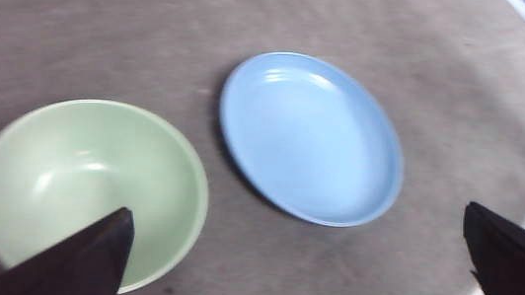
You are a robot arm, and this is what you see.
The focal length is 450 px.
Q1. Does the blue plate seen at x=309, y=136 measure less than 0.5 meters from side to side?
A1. Yes

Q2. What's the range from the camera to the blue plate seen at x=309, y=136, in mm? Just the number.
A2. 469

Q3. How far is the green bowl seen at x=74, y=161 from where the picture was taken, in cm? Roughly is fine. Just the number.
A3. 34

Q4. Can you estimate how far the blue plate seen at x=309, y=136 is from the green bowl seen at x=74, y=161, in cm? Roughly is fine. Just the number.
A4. 22

